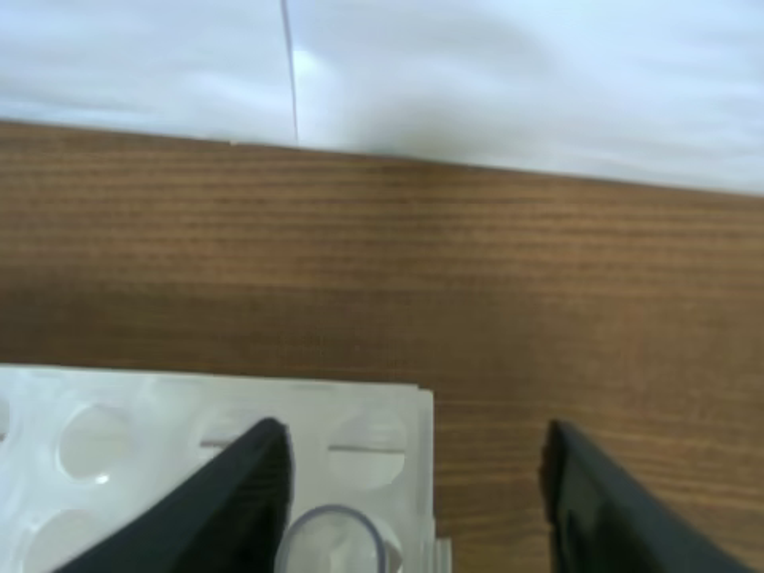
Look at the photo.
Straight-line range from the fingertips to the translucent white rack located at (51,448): 8.4cm.
